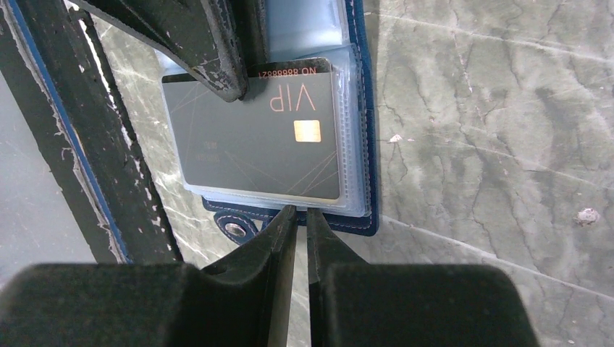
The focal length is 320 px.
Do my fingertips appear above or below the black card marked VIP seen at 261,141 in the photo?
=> below
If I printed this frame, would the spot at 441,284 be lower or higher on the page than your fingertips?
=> lower
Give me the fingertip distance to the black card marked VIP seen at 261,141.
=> roughly 3.8 cm
